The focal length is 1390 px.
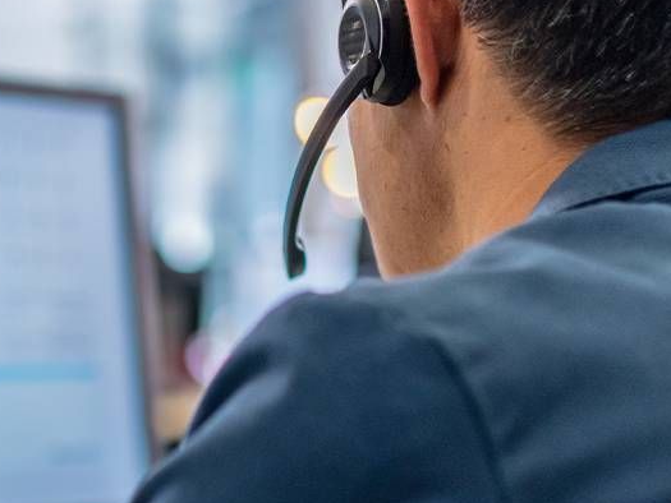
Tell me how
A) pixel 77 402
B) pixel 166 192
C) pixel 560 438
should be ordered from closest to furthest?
pixel 560 438
pixel 77 402
pixel 166 192

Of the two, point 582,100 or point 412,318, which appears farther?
point 582,100

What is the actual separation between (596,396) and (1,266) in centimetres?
69

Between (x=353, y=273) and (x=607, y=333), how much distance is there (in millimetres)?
2303

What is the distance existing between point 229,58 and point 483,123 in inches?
365

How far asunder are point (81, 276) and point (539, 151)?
57cm

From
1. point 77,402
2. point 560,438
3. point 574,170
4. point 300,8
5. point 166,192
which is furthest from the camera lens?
point 166,192

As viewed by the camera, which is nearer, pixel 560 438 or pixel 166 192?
pixel 560 438

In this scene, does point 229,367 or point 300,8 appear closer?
point 229,367

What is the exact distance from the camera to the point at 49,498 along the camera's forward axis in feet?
3.48

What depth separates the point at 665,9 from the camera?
1.90 ft

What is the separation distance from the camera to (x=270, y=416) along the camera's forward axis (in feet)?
1.52

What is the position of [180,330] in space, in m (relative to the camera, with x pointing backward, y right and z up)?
(-3.01, -0.34, -0.17)

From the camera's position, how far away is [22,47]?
10.5 m

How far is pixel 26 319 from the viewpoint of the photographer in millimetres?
1064

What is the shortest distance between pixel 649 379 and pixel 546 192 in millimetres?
153

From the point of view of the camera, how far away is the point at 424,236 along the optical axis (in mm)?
699

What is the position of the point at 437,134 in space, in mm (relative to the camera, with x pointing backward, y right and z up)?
(-665, 48, 56)

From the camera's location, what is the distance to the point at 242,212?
31.1 ft

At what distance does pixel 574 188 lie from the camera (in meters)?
0.57

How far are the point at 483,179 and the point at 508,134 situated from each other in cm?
3

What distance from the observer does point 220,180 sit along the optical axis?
32.0 ft

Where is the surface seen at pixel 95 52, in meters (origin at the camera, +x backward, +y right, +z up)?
(-10.54, -1.84, 1.52)
